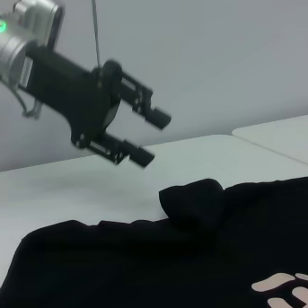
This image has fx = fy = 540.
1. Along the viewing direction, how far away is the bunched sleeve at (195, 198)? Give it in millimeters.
565 mm
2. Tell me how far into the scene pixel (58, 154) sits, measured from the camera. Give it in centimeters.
80.7 cm
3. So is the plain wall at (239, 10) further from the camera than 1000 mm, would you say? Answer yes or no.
no
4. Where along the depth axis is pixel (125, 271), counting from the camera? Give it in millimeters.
458 mm
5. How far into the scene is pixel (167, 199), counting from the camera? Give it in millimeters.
564 mm
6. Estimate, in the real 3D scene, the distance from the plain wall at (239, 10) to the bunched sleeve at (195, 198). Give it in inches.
16.1 in
